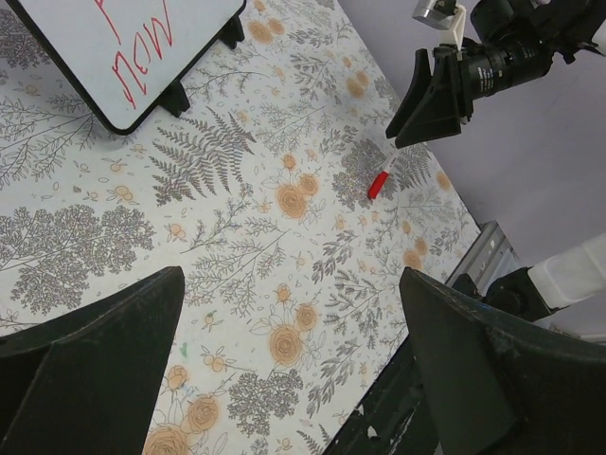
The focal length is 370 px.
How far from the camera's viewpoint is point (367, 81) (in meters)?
0.656

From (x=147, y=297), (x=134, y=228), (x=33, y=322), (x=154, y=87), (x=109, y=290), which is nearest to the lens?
(x=147, y=297)

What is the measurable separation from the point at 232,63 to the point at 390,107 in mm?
318

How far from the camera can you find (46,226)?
0.301 meters

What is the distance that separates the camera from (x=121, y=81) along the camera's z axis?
333mm

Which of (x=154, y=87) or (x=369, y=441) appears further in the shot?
(x=369, y=441)

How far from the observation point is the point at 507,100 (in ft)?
2.084

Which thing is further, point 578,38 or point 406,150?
point 406,150

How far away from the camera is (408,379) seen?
0.475 meters

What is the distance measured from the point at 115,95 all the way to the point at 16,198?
0.119m

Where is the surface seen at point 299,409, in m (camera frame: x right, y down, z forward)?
(0.004, 0.180, 0.375)

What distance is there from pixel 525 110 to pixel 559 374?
2.298 feet

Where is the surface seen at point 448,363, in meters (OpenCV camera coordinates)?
(0.044, 0.038, 0.105)

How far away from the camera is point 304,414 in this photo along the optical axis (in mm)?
375

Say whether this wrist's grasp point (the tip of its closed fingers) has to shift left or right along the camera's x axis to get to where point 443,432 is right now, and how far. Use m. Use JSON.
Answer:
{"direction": "right", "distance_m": 0.045}

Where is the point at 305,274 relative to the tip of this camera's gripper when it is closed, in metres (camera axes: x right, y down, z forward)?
(0.013, 0.033, 0.286)

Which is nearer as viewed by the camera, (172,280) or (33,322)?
(172,280)

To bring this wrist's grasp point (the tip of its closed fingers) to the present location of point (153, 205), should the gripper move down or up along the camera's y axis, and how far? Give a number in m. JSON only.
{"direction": "up", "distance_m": 0.043}

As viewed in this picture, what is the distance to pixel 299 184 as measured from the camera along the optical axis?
479 mm

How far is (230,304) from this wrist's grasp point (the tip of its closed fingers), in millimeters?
237

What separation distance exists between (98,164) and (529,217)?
28.73 inches

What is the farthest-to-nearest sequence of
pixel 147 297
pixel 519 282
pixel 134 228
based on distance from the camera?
1. pixel 519 282
2. pixel 134 228
3. pixel 147 297

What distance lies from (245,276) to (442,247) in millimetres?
374

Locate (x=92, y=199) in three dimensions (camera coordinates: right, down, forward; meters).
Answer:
(-0.181, -0.028, 0.329)

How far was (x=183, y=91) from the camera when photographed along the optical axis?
0.385 meters

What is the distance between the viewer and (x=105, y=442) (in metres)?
0.090
